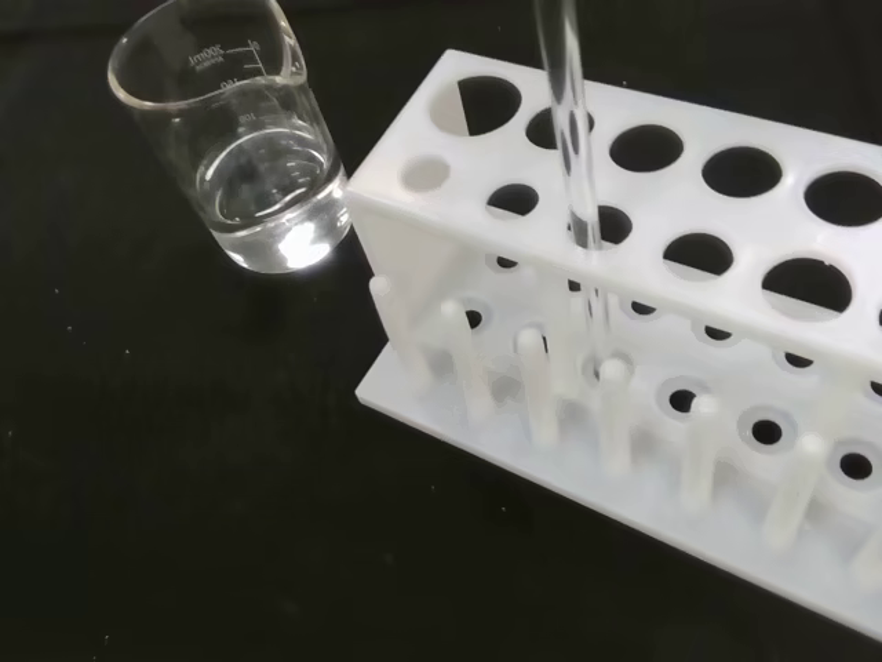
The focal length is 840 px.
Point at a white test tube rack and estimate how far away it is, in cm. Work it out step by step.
Position in the image: (739, 414)
Edges: (594, 507), (684, 104)
Size in pixels = √((684 − 594)² + (507 − 104)²) = 413 px
Actual size ≈ 13.3 cm
Distance from the camera = focal length × actual size ÷ size in pixels = 840 × 13.3 ÷ 413 = 27.1 cm
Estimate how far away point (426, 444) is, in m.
0.31
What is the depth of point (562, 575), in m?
0.28
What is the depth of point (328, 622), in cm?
28.3
